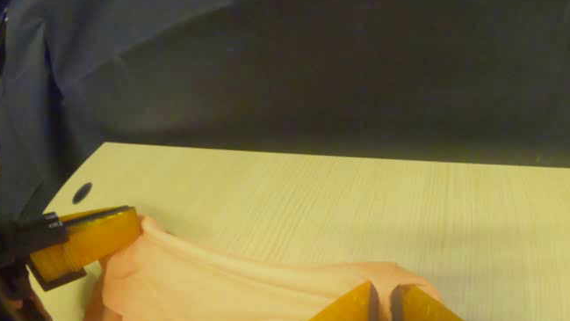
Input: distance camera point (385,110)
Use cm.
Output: ~24.2 cm
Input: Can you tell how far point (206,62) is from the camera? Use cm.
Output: ~31.0 cm
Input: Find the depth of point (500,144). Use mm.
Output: ~202 mm
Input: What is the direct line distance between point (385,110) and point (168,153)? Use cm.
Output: ~32.1 cm
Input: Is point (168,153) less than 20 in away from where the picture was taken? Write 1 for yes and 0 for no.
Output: 1
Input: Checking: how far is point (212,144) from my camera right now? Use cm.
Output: ~39.4 cm
